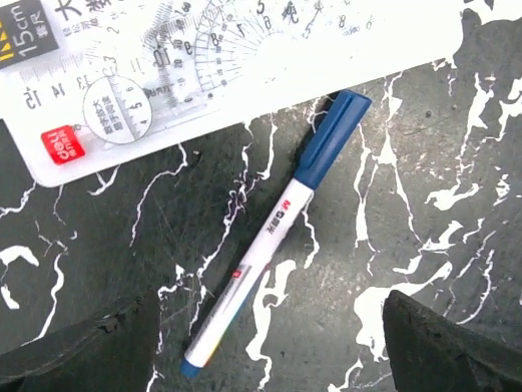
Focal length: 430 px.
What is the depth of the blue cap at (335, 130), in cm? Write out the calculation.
Physical size ≈ 3.9 cm
Endpoints: (303, 184), (357, 94)
Apparent size = √((357 − 303)² + (184 − 94)²) = 105 px
Depth = focal length × physical size ÷ apparent size = 430 × 3.9 ÷ 105 = 16.0 cm
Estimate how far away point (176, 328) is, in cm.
19.6
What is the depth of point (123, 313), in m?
0.113
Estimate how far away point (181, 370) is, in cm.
19.4
